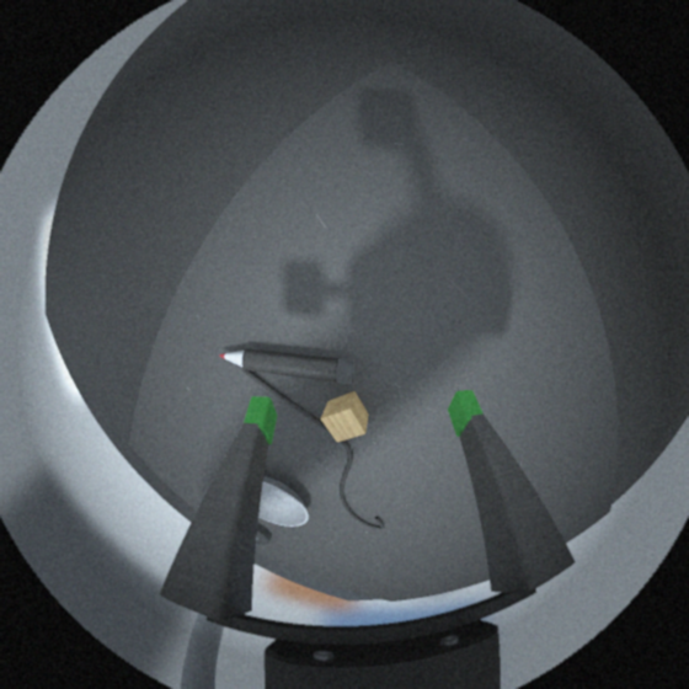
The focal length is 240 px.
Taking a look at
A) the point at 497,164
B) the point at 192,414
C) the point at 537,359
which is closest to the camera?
the point at 497,164

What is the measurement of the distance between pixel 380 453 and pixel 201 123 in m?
1.79

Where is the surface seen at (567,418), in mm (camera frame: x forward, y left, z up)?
(173, -247, -82)

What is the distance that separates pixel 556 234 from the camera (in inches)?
4.95

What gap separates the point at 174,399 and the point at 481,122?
146.6 centimetres

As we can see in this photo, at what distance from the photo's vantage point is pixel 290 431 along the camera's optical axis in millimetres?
229

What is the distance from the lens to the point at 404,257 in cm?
15.9

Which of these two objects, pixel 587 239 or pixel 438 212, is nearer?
pixel 438 212

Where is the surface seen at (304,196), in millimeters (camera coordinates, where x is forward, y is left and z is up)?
(154, 30, 111)

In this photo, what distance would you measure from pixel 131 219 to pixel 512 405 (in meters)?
2.17

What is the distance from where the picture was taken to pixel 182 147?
2.851 feet

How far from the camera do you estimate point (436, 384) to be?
7.34 inches

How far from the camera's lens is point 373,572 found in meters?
0.35

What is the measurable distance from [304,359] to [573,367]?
0.842ft

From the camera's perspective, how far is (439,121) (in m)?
0.12

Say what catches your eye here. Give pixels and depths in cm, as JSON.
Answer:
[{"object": "cube", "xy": [345, 417], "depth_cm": 18.0}, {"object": "bowl", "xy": [281, 505], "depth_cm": 28.1}, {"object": "marker", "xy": [294, 364], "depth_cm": 18.2}]

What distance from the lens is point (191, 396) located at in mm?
244

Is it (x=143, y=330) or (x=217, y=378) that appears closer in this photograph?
(x=217, y=378)
